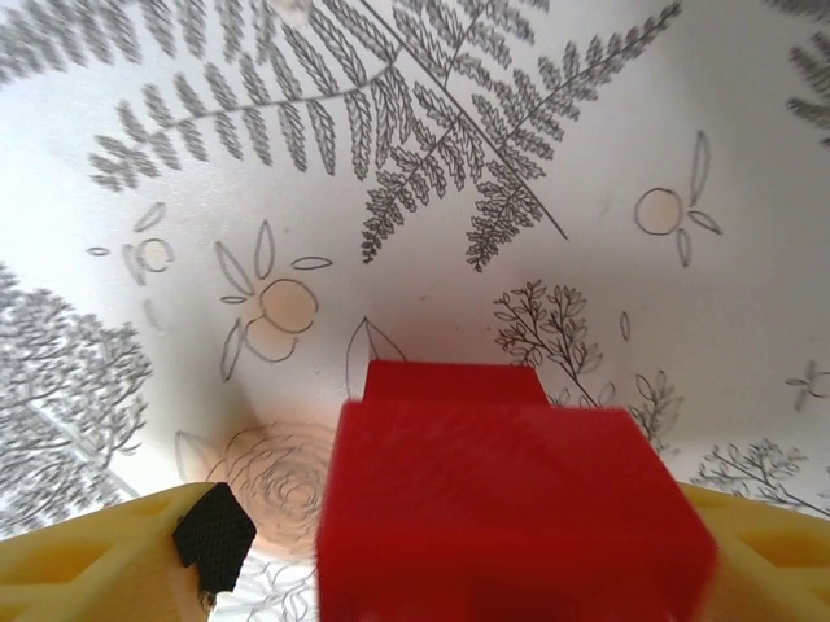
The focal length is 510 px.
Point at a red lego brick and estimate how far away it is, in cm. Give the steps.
Location: (506, 507)
Edges: (327, 491), (681, 491)
Size in the image = 681 - 327 = 354 px
Physical size: about 3.9 cm
Distance from the camera = focal length * physical size / size in the image = 510 * 3.9 / 354 = 5.6 cm
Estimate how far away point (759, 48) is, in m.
0.077
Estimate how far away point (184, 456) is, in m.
0.105
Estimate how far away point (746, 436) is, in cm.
10.4
